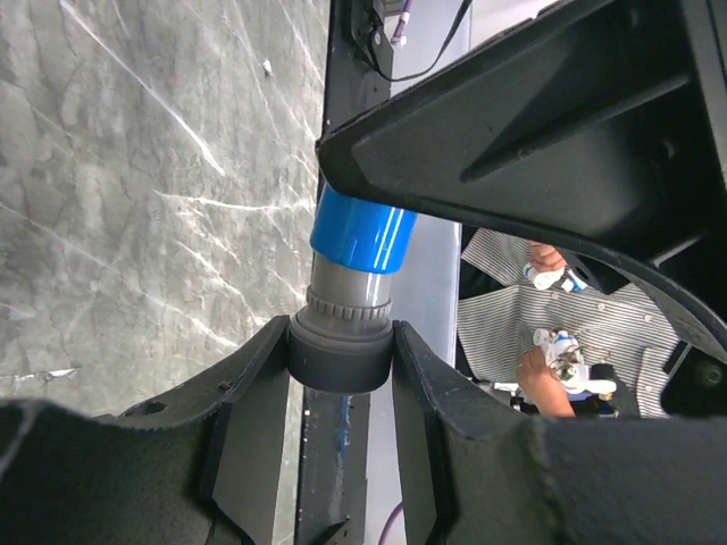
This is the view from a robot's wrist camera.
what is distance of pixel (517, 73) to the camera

9.9 cm

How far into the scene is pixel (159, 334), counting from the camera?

20.7 cm

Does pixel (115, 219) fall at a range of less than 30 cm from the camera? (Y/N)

Y

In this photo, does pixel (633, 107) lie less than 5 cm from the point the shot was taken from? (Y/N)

N

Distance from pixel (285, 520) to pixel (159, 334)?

19.0 cm

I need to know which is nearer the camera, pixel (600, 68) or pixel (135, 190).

pixel (600, 68)

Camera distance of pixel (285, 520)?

31.8 cm

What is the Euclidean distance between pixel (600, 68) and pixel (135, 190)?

17.8 cm

